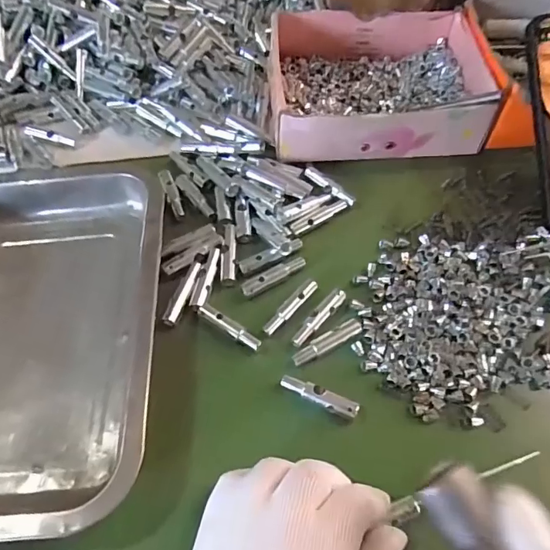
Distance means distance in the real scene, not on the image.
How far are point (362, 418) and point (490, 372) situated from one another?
0.09m

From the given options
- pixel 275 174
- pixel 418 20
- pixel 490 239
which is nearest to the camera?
pixel 490 239

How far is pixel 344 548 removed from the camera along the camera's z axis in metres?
0.21

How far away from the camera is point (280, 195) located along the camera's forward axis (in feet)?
1.22

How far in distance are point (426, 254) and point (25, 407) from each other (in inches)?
11.81

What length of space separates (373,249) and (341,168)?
0.277 ft

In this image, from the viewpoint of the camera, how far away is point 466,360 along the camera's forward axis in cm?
30.4

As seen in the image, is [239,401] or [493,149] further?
[493,149]

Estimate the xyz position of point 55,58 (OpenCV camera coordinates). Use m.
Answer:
(-0.214, -0.211, 0.450)

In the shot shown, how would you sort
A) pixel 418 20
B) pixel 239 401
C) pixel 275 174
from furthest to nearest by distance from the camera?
pixel 418 20 → pixel 275 174 → pixel 239 401

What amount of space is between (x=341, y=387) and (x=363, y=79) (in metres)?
0.29

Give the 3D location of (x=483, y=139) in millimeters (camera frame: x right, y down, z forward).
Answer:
(176, -114, 388)

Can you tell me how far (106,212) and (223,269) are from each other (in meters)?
0.12

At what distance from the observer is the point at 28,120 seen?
0.43 metres

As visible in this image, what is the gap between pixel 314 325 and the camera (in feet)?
1.05

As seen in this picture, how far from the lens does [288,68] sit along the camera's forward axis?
0.44 metres

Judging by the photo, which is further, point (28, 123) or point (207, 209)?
point (28, 123)

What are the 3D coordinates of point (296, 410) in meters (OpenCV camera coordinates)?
(0.014, 0.088, 0.301)

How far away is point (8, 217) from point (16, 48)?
181 mm

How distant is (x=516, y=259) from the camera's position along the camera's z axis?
340 millimetres

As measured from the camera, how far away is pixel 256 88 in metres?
0.43

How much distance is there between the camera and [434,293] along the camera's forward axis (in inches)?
12.94
